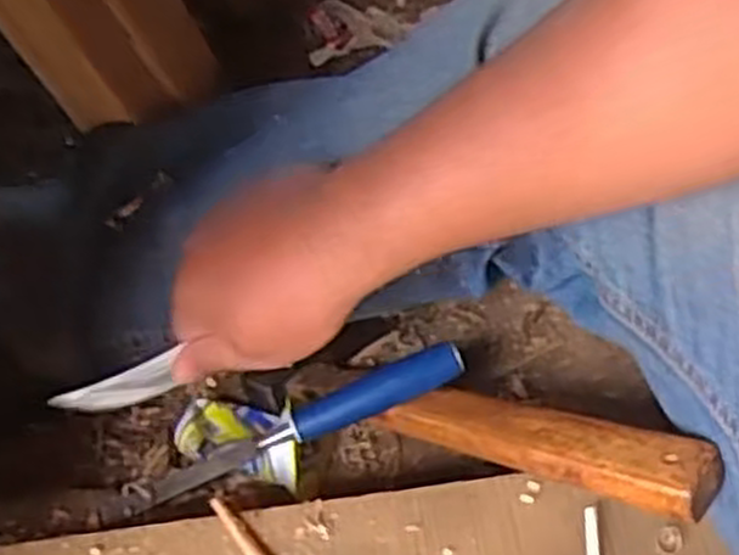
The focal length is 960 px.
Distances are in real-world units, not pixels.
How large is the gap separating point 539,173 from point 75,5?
32.0 cm

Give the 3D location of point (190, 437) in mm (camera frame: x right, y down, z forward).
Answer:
(-111, 99, 602)

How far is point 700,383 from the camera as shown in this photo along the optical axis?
18.56 inches

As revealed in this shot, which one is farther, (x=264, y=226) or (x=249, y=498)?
(x=249, y=498)

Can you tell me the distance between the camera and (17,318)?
23.97 inches

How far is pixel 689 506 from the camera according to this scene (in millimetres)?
459

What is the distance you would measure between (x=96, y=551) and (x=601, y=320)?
295 mm

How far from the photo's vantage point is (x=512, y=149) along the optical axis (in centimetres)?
40.0

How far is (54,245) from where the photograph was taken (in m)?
0.598

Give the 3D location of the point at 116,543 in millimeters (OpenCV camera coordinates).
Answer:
(-132, 139, 506)

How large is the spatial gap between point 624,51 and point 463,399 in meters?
0.254

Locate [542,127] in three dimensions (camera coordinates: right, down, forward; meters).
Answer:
(0.070, -0.061, 0.390)

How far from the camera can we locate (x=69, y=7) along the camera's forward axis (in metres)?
0.576

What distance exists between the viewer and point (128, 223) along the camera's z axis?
0.624 metres

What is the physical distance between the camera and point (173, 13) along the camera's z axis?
26.59 inches

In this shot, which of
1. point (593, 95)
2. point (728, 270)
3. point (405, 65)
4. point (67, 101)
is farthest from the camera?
point (67, 101)

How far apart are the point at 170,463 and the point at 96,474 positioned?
0.145ft

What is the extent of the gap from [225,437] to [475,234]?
0.257 meters

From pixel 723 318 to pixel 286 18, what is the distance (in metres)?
0.529

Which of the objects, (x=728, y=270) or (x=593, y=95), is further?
(x=728, y=270)

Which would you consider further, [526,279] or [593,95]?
[526,279]

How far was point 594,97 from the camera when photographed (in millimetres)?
373

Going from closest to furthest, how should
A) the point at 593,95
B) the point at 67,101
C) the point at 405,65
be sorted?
1. the point at 593,95
2. the point at 405,65
3. the point at 67,101
